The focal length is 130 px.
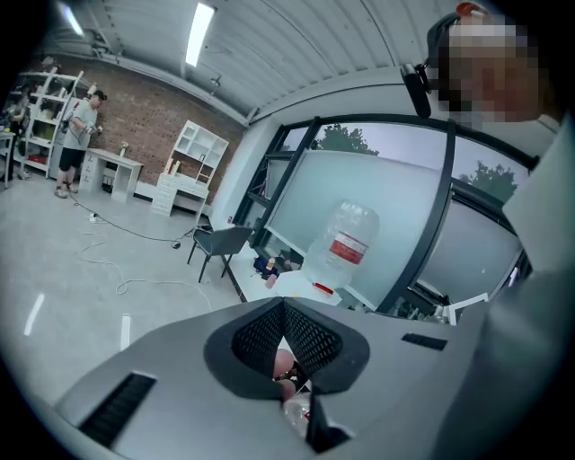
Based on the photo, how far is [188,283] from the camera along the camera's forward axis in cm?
123.1

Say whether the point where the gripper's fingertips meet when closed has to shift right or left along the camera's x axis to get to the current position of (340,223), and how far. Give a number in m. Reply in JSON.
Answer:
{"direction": "right", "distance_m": 0.244}

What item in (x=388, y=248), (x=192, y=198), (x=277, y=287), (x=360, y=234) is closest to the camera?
(x=360, y=234)

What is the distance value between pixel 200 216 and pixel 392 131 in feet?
13.592

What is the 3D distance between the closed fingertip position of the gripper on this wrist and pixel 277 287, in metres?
0.624

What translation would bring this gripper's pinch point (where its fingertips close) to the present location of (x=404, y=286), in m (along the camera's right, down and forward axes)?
(0.818, 0.342, 0.592)

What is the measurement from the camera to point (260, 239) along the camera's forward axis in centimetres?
203.8

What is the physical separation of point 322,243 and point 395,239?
2.450ft

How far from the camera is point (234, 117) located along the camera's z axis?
8.551 ft

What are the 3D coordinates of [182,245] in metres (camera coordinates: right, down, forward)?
(-1.550, 0.267, 1.795)

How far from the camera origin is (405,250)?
0.813 meters

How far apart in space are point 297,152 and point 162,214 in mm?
2863

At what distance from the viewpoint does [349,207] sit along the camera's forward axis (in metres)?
0.573

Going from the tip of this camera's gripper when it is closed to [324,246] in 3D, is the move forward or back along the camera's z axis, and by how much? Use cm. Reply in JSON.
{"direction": "forward", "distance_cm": 49.1}

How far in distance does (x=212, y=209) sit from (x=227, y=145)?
1645 mm

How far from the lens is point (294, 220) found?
168.4 centimetres

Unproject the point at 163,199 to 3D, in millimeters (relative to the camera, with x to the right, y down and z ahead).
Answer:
(-2390, -570, 2155)

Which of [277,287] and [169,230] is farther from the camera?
[169,230]

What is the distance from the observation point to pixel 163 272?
1.137 meters

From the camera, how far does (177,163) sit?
230.7 cm

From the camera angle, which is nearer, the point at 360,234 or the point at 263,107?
the point at 360,234

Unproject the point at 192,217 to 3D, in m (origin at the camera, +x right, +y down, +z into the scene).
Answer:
(-2.245, -0.260, 2.975)

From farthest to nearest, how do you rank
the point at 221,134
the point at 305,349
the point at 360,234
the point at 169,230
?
the point at 221,134
the point at 169,230
the point at 360,234
the point at 305,349

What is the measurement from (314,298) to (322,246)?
245mm

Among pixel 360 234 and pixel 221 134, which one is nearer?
pixel 360 234

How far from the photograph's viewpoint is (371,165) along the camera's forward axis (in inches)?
44.39

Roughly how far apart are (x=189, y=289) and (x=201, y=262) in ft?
1.883
